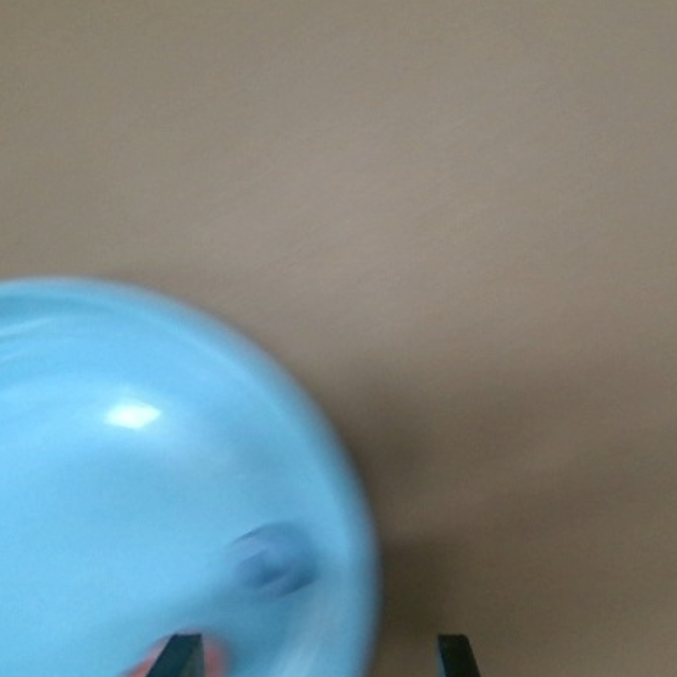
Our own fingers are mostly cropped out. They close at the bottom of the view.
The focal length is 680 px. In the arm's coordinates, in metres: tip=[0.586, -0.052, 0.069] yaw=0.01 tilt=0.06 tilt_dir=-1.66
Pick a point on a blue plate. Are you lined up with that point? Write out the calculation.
Blue plate: at (57, 473)
Spot straight below the gripper: (330, 572)
Gap right in the image ≈ -0.092 m
Gap up in the image ≈ 0.033 m
Image right, in the arm's axes = (cos(yaw), sin(yaw)) = (cos(0.01), sin(0.01)) = (1.000, 0.010)
Image up, in the arm's axes = (-sin(yaw), cos(yaw)) = (-0.010, 1.000)
Move = gap right × image right + gap up × image up = -0.092 × (1.000, 0.010) + 0.033 × (-0.010, 1.000) = (-0.092, 0.032) m
Goal = tip + move = (0.586, -0.052) + (-0.092, 0.032) = (0.494, -0.020) m
Distance to move = √((-0.092)² + 0.032²) = 0.097 m
Lined up (within 0.02 m)? 0.097 ≥ 0.02, so no
